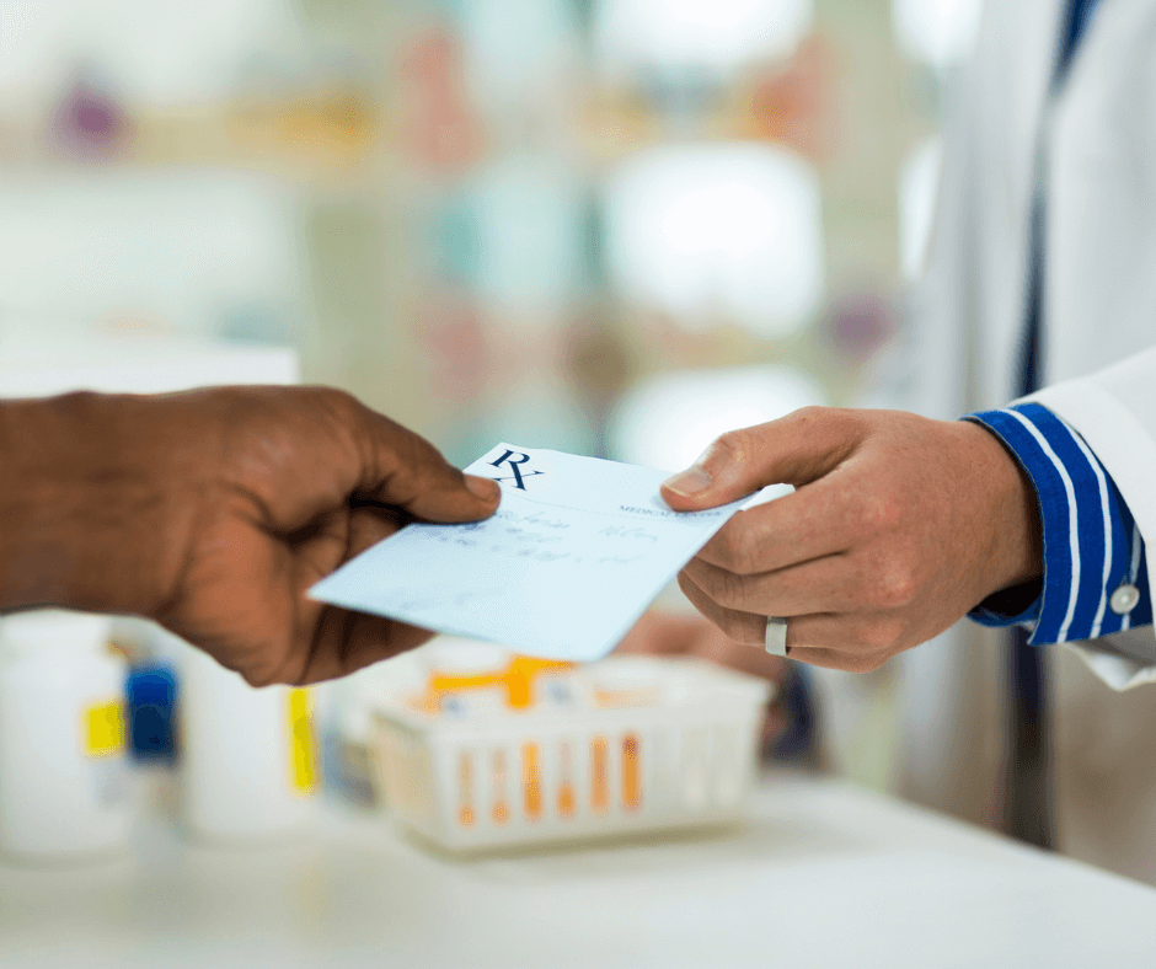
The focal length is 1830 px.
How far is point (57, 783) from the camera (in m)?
0.818
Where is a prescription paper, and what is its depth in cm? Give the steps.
Pixel: (535, 558)
Edge pixels: (314, 595), (745, 503)
Apparent span = √((745 − 314)² + (595 − 503)²) = 441 px
Physical span ≈ 15.0 cm
Distance = focal length × physical span ÷ apparent span = 1830 × 15.0 ÷ 441 = 62.2 cm
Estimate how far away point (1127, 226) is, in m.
0.885
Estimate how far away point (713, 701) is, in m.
0.848
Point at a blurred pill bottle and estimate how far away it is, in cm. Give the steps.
Pixel: (244, 754)
Edge pixels: (167, 633), (276, 838)
Apparent span = √((276 − 167)² + (838 − 633)²) = 232 px
Physical span ≈ 10.7 cm
Distance = focal length × physical span ÷ apparent span = 1830 × 10.7 ÷ 232 = 84.4 cm
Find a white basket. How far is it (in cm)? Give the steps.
Pixel: (577, 760)
Edge pixels: (381, 786), (758, 731)
Apparent span = √((758 − 381)² + (786 − 731)²) = 381 px
Physical span ≈ 17.3 cm
Distance = focal length × physical span ÷ apparent span = 1830 × 17.3 ÷ 381 = 83.1 cm
